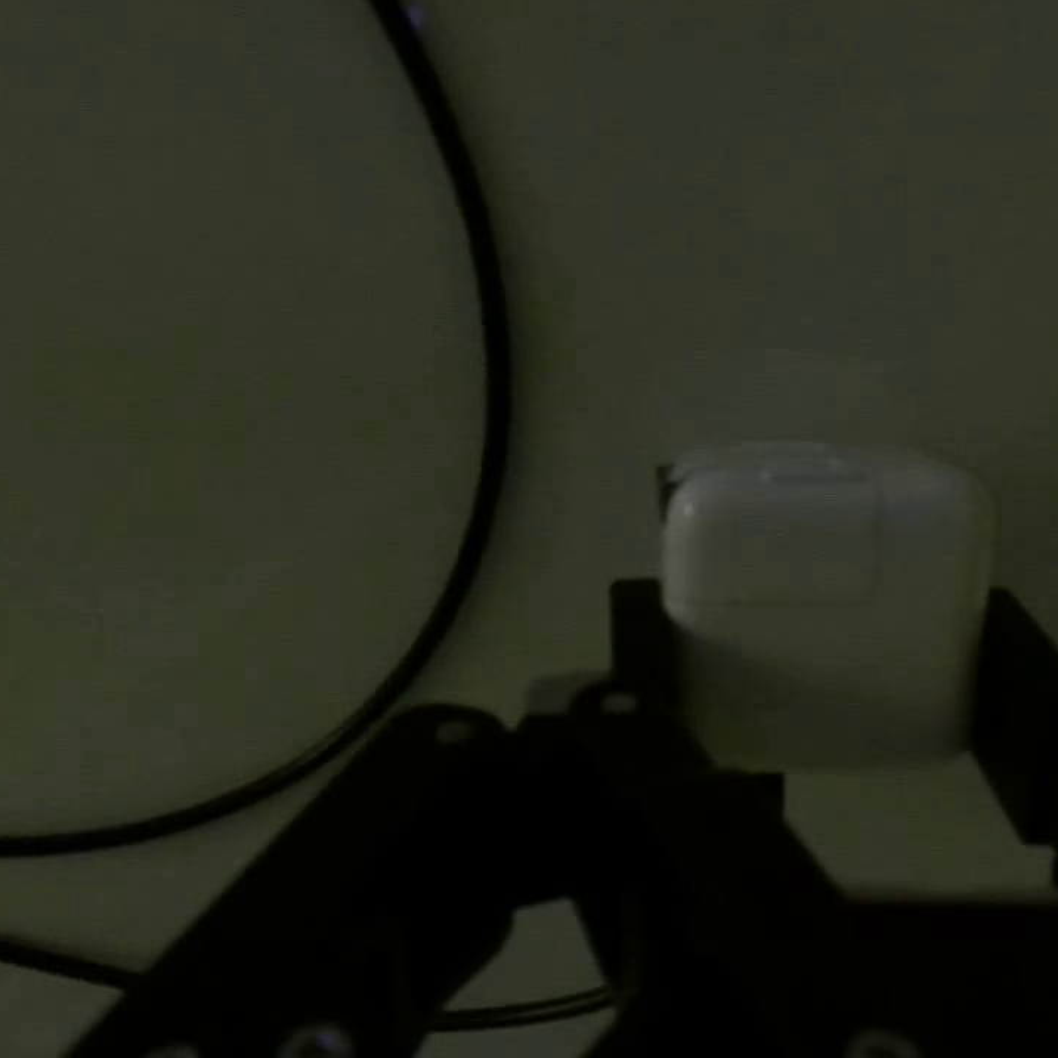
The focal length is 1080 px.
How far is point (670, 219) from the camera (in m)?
0.168
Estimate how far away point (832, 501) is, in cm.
14.5
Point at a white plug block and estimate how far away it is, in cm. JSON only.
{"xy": [823, 538], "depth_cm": 14.6}
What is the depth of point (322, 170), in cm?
16.1
